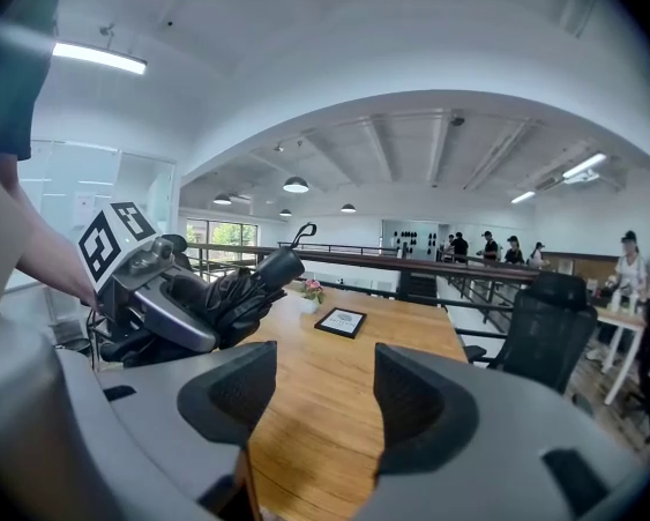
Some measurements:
depth to pixel (346, 388) (metres) = 0.33
camera range to pixel (442, 199) (metres) = 4.87
direct distance the umbrella at pixel (229, 294)–pixel (331, 157) (metres) = 4.89
Euclidean pixel (173, 157)–pixel (357, 112) (metres) = 2.95
depth to the umbrella at pixel (229, 294) (metres) = 0.16
pixel (449, 173) depth (metres) = 4.16
pixel (173, 157) minus pixel (357, 112) depth (metres) = 0.93
pixel (331, 157) range from camera (metres) = 4.20
